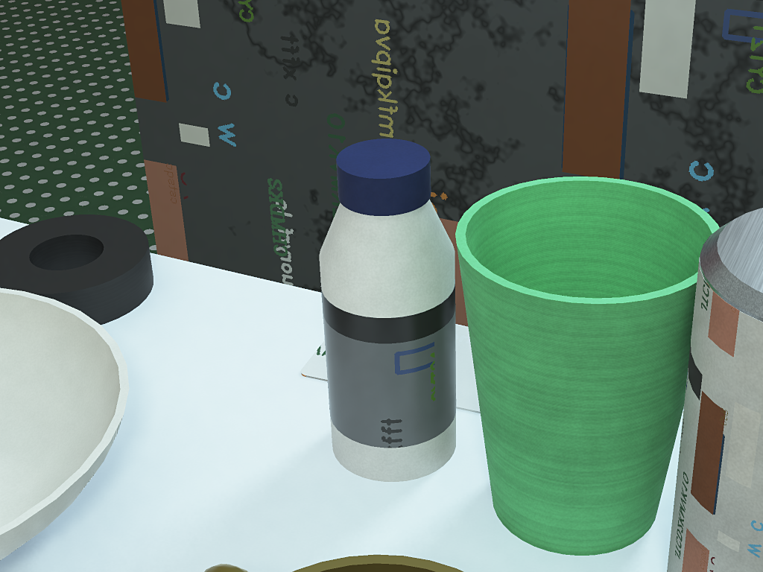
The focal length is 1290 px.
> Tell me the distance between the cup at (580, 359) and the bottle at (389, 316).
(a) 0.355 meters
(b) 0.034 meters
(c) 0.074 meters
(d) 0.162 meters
c
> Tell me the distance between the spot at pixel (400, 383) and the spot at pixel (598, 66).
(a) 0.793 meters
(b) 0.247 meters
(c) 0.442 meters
c
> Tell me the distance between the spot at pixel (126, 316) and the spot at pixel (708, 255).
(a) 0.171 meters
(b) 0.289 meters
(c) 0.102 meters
b
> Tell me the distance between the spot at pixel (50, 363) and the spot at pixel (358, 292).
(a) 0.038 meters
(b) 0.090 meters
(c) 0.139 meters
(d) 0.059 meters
c
